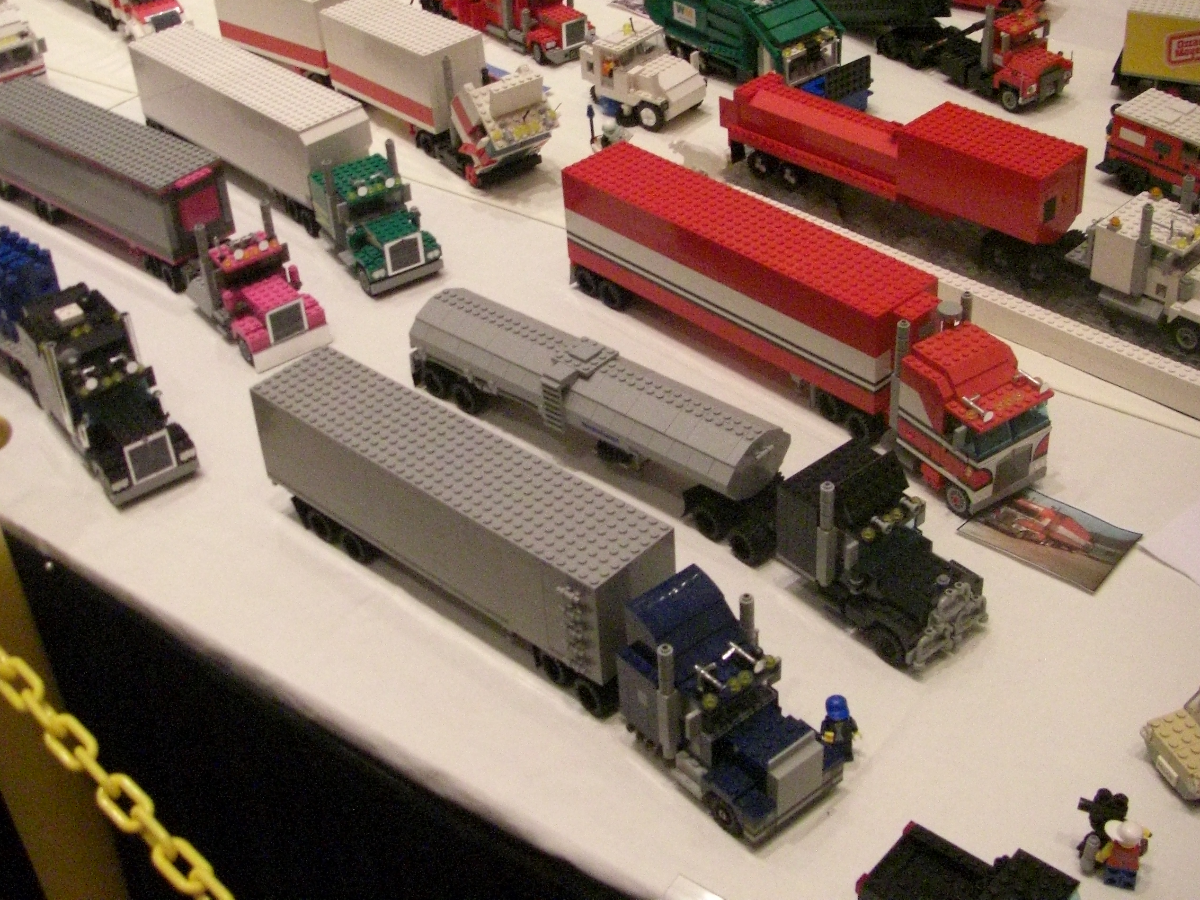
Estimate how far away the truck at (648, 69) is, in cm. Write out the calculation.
Endpoints: (598, 38), (659, 130)
Actual span ≈ 10.5 cm
Apparent span = √((659 − 598)² + (130 − 38)²) = 110 px
Focal length ≈ 1590 px
Distance = focal length × actual span ÷ apparent span = 1590 × 10.5 ÷ 110 = 151.8 cm
